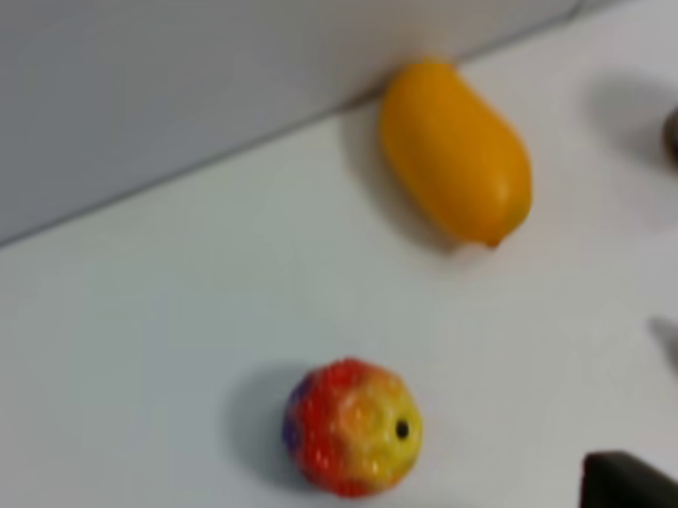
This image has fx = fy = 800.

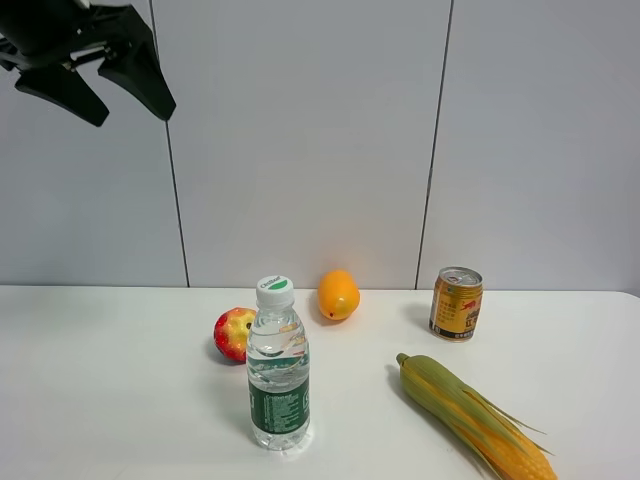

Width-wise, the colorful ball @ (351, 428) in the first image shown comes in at 65 millimetres.
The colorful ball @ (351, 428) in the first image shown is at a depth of 369 millimetres.
